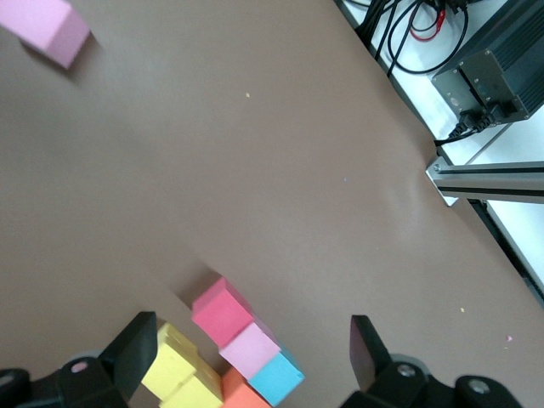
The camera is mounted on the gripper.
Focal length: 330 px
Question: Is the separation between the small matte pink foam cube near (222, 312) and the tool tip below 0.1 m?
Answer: No

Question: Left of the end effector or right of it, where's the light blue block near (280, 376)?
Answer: Right

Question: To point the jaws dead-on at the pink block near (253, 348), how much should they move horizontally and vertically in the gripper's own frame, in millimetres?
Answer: 19 mm left, 153 mm down

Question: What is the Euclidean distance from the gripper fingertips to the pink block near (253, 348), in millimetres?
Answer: 312 mm

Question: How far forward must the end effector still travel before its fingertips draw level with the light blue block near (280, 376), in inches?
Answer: 11.0 in

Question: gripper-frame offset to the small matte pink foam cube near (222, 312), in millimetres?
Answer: 60 mm left, 100 mm down, 265 mm forward

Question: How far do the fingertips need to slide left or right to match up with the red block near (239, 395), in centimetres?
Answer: 3.9 cm left

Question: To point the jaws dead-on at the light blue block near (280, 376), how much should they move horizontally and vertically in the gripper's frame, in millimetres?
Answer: 19 mm right, 200 mm down

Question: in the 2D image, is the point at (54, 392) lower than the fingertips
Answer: Yes

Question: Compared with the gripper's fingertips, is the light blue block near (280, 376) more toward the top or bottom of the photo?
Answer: Bottom

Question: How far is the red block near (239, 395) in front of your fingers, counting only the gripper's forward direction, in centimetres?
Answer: 26.9 cm

